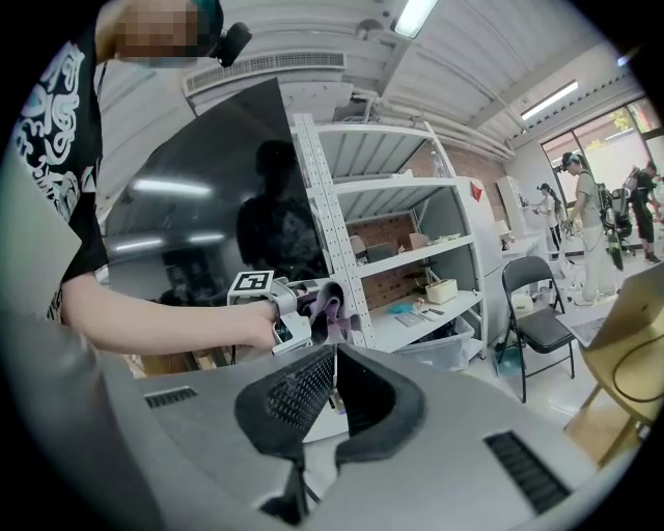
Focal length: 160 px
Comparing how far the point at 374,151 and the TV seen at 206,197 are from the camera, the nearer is the TV seen at 206,197.
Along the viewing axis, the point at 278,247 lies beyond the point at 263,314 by 138 millimeters.
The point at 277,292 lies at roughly 230 millimeters from the camera.
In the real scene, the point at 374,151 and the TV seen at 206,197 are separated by 1261 millimeters, point to point.
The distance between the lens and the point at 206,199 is 345 millimeters.
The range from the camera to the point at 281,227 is 346 millimeters.
